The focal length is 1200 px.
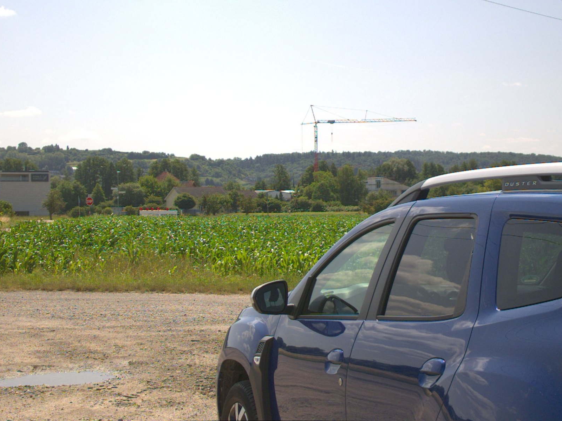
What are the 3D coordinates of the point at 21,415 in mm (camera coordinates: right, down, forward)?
(-1965, 1541, 9083)

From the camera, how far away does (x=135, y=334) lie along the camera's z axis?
14.5 m

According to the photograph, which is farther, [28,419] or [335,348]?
[28,419]

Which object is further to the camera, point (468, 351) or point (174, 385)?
point (174, 385)

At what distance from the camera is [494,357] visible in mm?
3846

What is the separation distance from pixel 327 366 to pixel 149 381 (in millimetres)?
5851

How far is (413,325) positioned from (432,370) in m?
0.58

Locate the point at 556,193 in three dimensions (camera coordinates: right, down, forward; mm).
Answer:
(908, -55, 3974)

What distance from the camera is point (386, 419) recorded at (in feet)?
14.3

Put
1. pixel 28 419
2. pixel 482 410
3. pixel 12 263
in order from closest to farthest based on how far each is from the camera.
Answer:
pixel 482 410
pixel 28 419
pixel 12 263

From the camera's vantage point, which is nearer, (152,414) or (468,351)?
(468,351)

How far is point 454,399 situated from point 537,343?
490 mm

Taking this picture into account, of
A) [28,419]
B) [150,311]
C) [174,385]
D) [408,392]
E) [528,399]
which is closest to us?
[528,399]

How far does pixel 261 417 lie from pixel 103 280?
15.4 m

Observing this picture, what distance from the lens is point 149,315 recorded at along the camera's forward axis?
662 inches

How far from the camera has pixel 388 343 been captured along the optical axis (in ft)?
15.2

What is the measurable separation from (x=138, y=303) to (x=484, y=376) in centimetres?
1484

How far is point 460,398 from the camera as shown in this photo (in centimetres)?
388

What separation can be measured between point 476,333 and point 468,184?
2.96 ft

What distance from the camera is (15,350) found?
507 inches

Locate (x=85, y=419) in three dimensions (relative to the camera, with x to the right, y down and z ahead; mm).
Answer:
(-1459, 1550, 8952)

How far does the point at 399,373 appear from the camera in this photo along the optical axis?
4432 mm

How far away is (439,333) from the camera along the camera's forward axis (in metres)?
4.33
